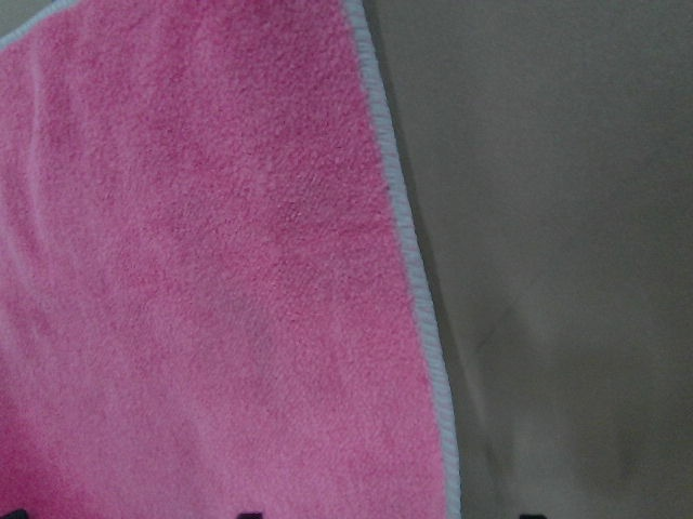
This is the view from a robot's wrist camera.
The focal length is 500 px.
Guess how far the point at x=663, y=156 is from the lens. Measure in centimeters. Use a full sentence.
Relative to the camera, the point at x=663, y=156 sits at a depth of 14.1 centimeters.
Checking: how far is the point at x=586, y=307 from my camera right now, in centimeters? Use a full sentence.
The distance between the lens and the point at x=586, y=307 is 15.3 centimeters.
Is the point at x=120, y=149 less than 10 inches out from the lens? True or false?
True.
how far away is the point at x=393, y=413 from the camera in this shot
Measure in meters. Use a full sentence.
The range from the camera to the point at x=393, y=413 is 0.177 meters.
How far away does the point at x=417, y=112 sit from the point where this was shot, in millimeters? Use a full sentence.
In camera coordinates, the point at x=417, y=112 has a depth of 165 millimeters.
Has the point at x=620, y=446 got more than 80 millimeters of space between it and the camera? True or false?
True.
